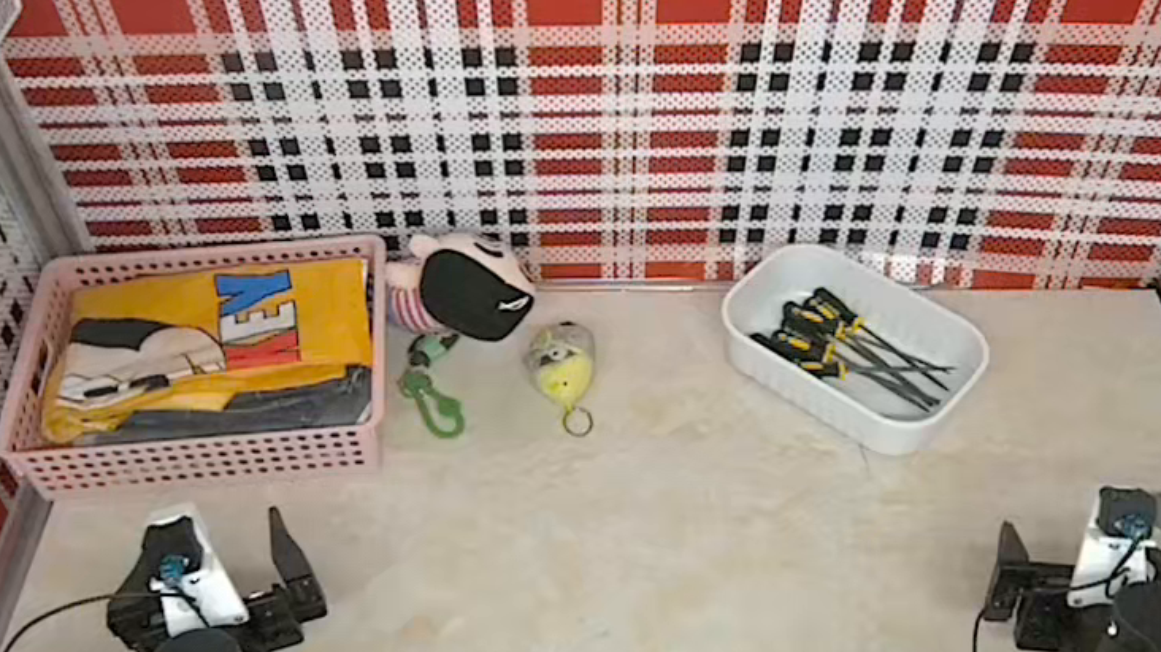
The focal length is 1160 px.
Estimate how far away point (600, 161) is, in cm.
117.5
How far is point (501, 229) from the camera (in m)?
1.25
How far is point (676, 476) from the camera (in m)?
1.10
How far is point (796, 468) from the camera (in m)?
1.10
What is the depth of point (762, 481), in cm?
108.8
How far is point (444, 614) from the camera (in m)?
1.00
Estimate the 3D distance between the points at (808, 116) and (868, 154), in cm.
8.2
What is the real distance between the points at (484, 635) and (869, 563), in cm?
34.9
